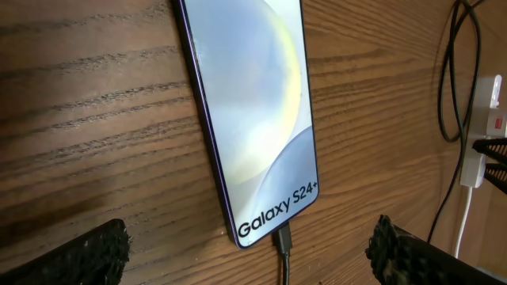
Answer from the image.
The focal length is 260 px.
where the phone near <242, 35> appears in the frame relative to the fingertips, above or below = above
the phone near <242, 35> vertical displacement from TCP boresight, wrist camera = up 6.4 centimetres
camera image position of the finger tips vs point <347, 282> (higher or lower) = higher
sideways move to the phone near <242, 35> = left 0.5 centimetres
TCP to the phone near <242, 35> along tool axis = 6.6 centimetres
